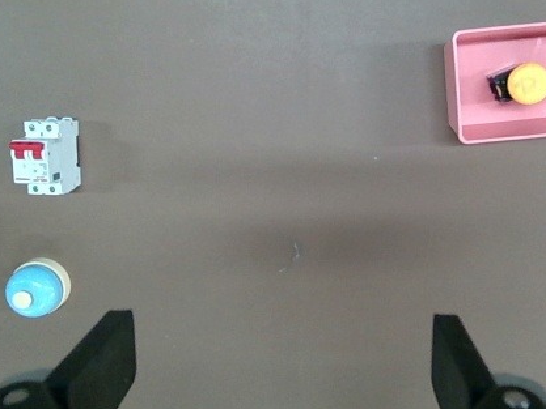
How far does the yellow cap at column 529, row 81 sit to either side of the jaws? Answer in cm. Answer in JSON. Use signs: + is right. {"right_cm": 20.7}
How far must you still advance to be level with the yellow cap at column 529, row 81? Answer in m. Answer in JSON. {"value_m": 0.315}
